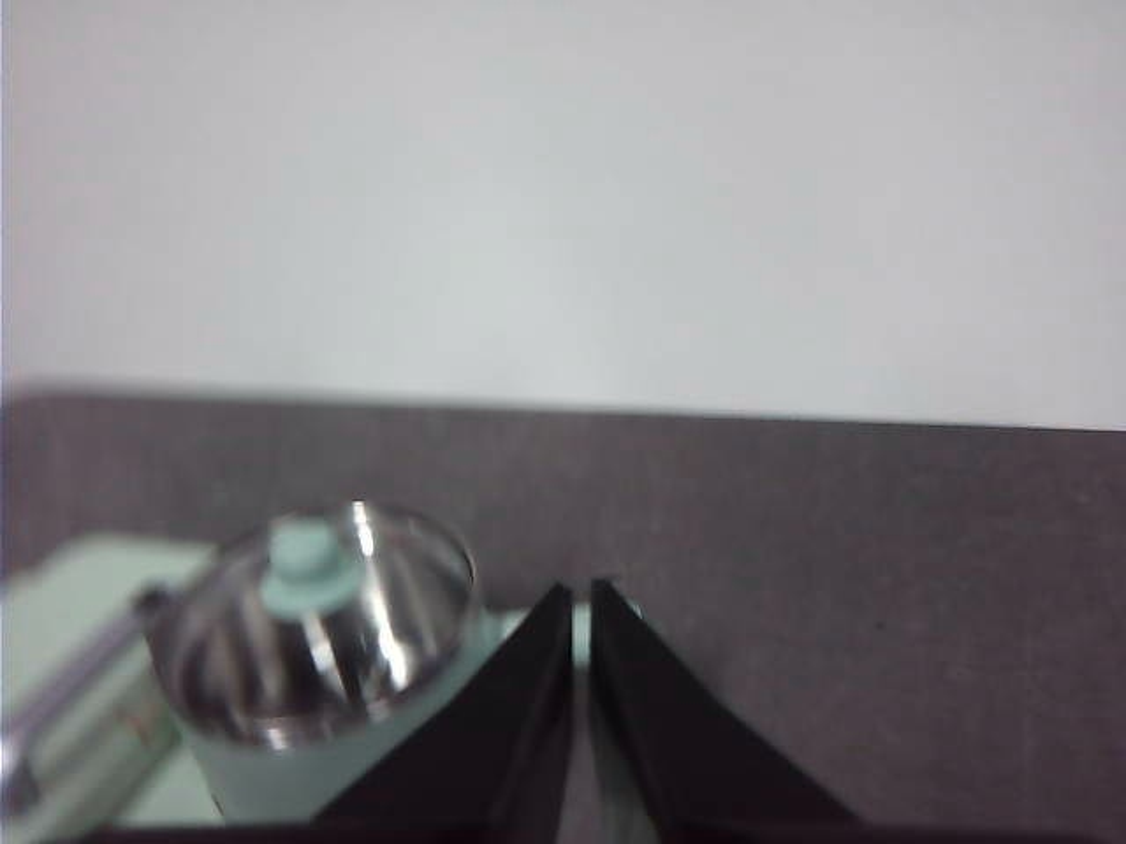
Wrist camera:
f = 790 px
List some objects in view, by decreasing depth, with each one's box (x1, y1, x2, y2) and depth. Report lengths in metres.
- pot with metal lid: [146, 501, 500, 821]; 0.431 m
- light green tray: [0, 535, 588, 844]; 0.389 m

